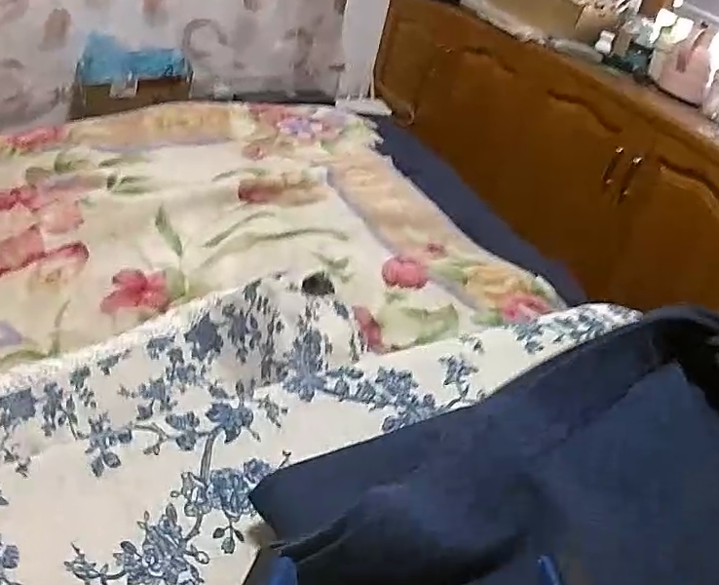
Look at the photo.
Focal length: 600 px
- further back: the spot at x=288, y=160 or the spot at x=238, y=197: The spot at x=288, y=160.
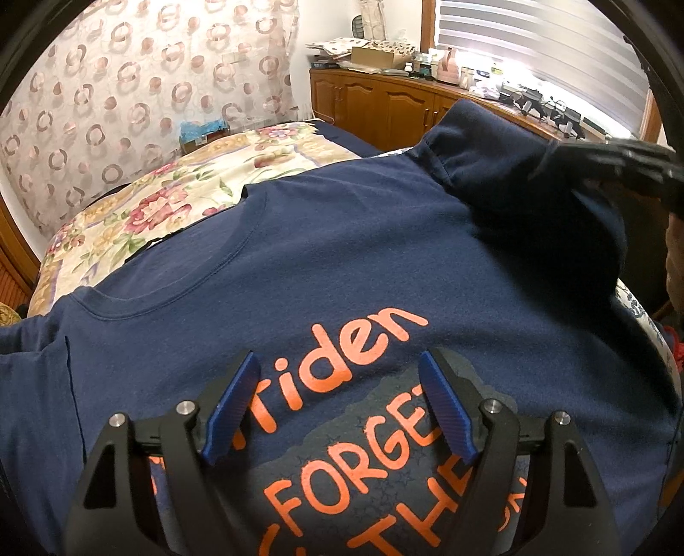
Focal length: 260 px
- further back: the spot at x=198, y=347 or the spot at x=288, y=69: The spot at x=288, y=69.
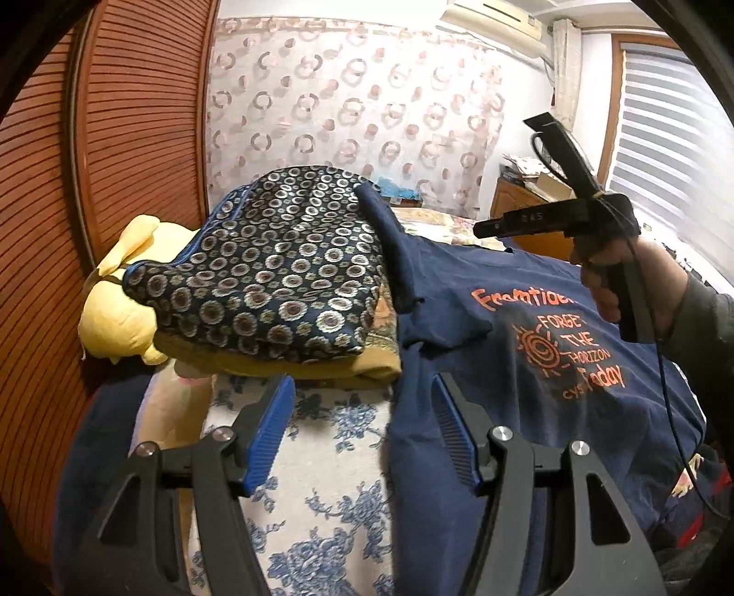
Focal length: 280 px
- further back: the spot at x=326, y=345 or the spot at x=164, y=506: The spot at x=326, y=345.
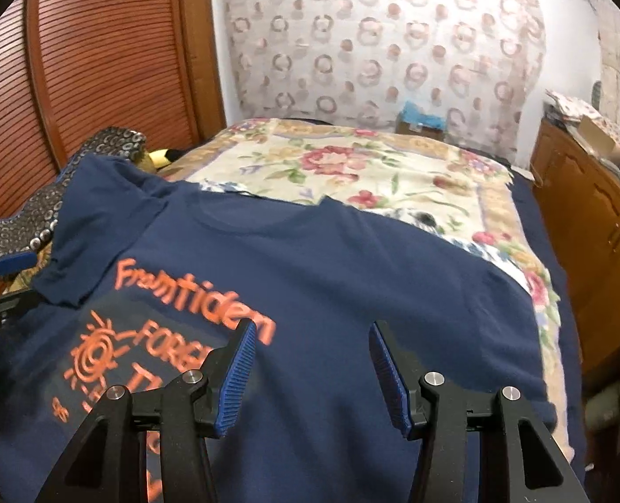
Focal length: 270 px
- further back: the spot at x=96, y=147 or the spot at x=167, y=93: The spot at x=167, y=93.
